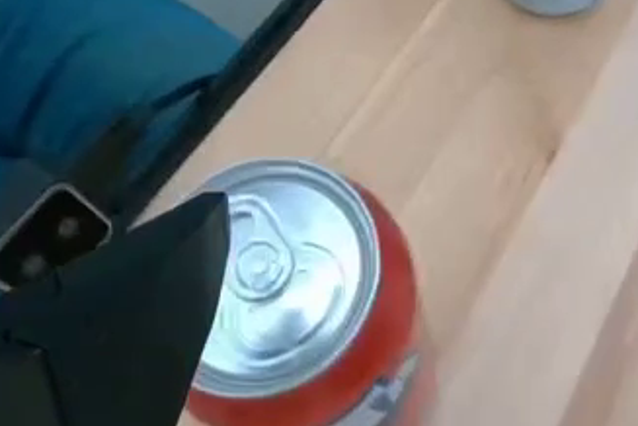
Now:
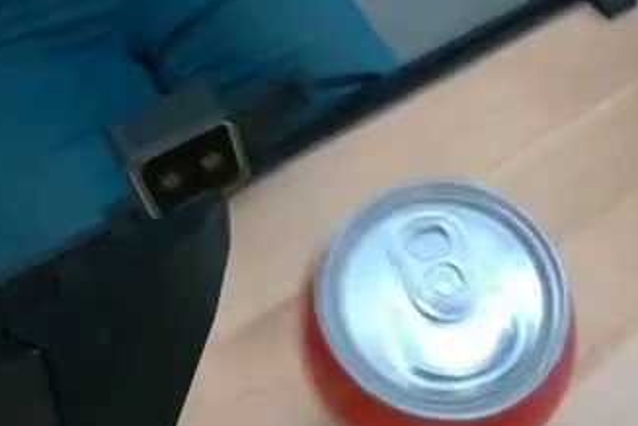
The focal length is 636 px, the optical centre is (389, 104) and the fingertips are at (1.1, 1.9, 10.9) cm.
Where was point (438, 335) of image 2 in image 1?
[264, 313]
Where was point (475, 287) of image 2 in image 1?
[289, 252]
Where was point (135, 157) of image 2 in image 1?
out of view
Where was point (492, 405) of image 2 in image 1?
[335, 351]
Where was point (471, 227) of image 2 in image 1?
[274, 199]
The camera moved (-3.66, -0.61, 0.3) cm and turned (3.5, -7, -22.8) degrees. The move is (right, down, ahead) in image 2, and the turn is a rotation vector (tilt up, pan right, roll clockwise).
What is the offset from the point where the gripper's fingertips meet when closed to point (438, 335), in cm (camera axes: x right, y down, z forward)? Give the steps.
Match in image 1: (264, 313)
Lens distortion: small
Without the rotation = (264, 313) rotated by (-3.5, 7, 22.8) degrees = (262, 300)
Shift in x = 262 - 438 = -176 px
Pixels from centre = 262 - 389 = -127 px
Depth = (focal length × move right - pixels from centre × move ahead) / shift = (636 × (-3.66) - (-127) × 0.3) / (-176) = (-2327.76 - (-38.1)) / (-176) = -2289.66 / (-176) = 13.0 cm
Right of the camera = (x - centre x) × depth / focal length = (438 - 389) × 13.0 / 636 = 1.0 cm
Down from the camera = (y - centre y) × depth / focal length = (335 - 104) × 13.0 / 636 = 4.7 cm
Offset = (right, down, depth) - fingertips = (1.0, 4.7, 13.0) - (1.1, 1.9, 10.9) = (-0.1, 2.8, 2.1) cm
Between the fingers? no
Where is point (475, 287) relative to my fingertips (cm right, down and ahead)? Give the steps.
Match in image 1: (289, 252)
Lens distortion: small
Without the rotation = (289, 252) rotated by (-3.5, 7, 22.8) degrees = (308, 254)
Shift in x = 308 - 475 = -167 px
Pixels from centre = 308 - 389 = -81 px
Depth = (focal length × move right - pixels from centre × move ahead) / shift = (636 × (-3.66) - (-81) × 0.3) / (-167) = (-2327.76 - (-24.3)) / (-167) = -2303.46 / (-167) = 13.8 cm
Right of the camera = (x - centre x) × depth / focal length = (475 - 389) × 13.8 / 636 = 1.9 cm
Down from the camera = (y - centre y) × depth / focal length = (287 - 104) × 13.8 / 636 = 4.0 cm
Offset = (right, down, depth) - fingertips = (1.9, 4.0, 13.8) - (1.1, 1.9, 10.9) = (0.8, 2.1, 2.9) cm
Between the fingers? no
